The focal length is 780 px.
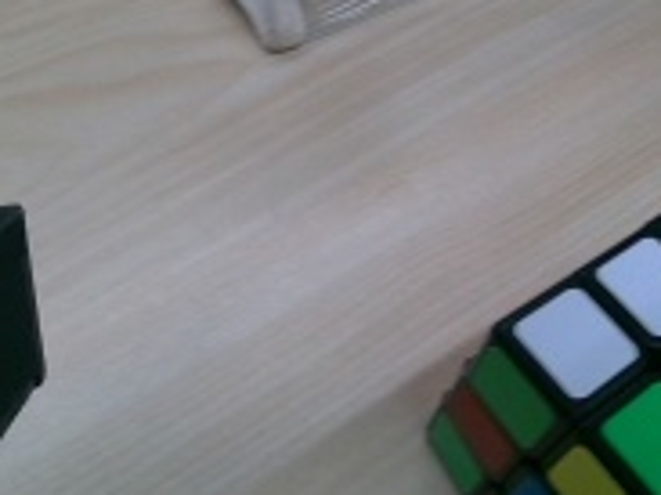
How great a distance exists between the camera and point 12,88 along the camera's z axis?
21.1cm

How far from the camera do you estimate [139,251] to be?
187 millimetres

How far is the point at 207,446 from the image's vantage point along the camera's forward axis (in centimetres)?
16.3

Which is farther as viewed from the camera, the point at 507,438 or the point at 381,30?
the point at 381,30

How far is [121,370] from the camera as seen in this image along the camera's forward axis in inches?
6.69

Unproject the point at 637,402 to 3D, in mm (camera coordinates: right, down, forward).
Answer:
(45, 22, 114)

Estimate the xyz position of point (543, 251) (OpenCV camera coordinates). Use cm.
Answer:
(5.4, 0.1, 19.9)

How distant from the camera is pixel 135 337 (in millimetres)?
174

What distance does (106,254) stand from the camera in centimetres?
18.5

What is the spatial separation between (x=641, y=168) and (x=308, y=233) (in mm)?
98

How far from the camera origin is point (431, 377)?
0.578ft

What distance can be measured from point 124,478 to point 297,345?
0.04 meters

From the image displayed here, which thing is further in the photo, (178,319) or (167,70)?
(167,70)

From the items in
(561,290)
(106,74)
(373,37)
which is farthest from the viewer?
(373,37)

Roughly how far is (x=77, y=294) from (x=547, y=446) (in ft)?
0.36

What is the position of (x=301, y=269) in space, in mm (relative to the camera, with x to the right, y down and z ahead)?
(-7, 5, 189)

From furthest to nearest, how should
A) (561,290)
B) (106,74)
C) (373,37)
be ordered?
(373,37)
(106,74)
(561,290)

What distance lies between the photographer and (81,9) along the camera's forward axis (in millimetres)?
231

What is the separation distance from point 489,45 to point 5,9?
14.7 cm

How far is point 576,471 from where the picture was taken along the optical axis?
0.389ft

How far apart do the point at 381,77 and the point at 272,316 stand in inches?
3.36

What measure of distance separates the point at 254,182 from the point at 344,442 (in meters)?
0.07

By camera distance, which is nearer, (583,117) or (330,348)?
(330,348)
